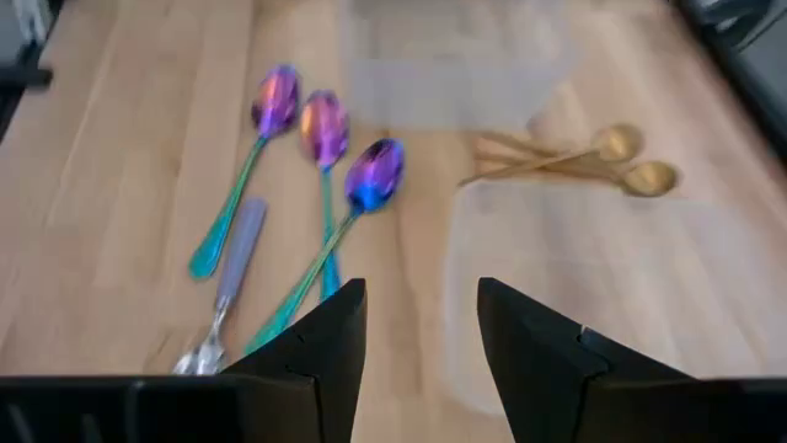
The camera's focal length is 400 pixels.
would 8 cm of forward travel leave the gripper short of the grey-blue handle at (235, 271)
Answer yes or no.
Yes.
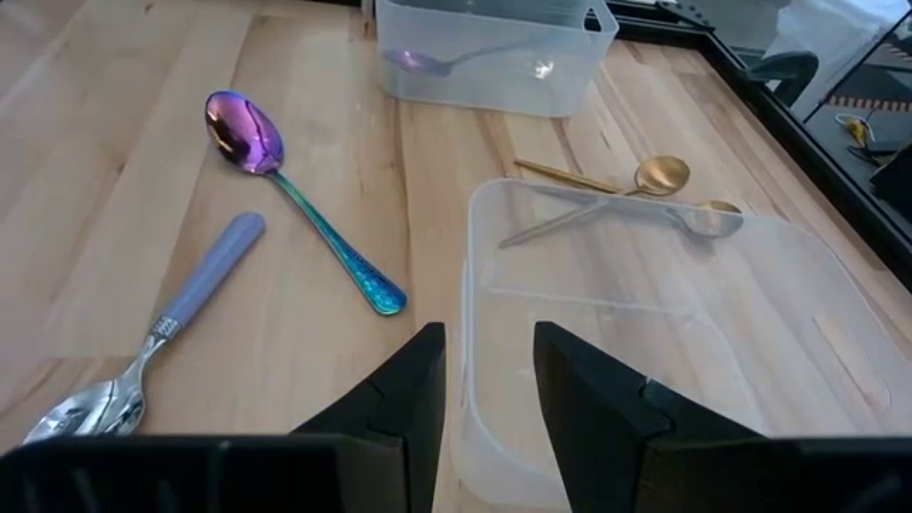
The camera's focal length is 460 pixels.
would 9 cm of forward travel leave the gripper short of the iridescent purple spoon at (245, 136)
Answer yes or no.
Yes.
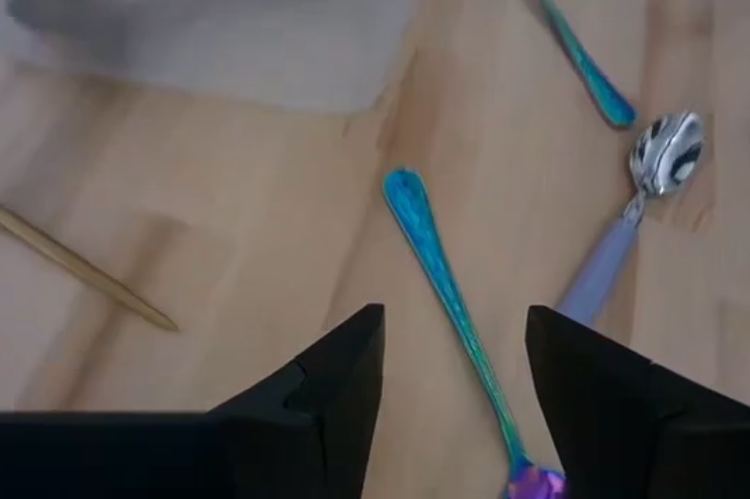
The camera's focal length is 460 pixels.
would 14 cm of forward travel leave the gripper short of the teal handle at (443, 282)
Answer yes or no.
No.
